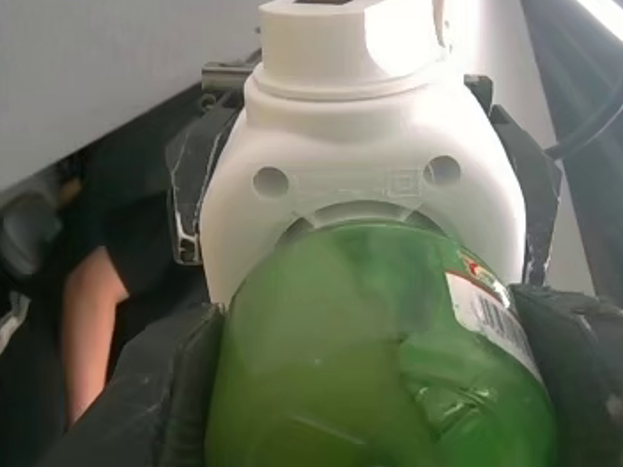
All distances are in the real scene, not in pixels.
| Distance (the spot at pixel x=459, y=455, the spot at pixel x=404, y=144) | 1.9 inches. |
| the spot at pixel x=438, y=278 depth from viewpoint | 3.2 inches. |
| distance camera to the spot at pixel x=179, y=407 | 2.8 inches. |
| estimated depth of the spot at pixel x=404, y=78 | 4.0 inches. |
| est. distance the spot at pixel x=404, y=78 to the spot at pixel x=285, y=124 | 0.7 inches. |
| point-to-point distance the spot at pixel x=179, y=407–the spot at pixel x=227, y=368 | 0.4 inches. |
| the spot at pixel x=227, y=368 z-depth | 3.2 inches. |
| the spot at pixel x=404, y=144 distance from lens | 4.0 inches. |
